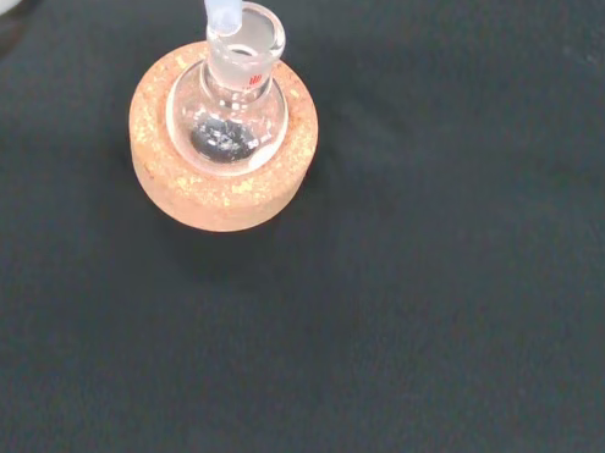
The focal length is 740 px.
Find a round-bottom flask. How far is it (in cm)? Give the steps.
Pixel: (226, 109)
Edge pixels: (172, 89), (279, 89)
Apparent size = 279 - 172 = 107 px
Actual size ≈ 4.3 cm
Depth = focal length · actual size / apparent size = 740 · 4.3 / 107 = 29.7 cm
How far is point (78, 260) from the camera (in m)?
0.309
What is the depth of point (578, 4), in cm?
39.6
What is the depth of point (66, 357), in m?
0.295
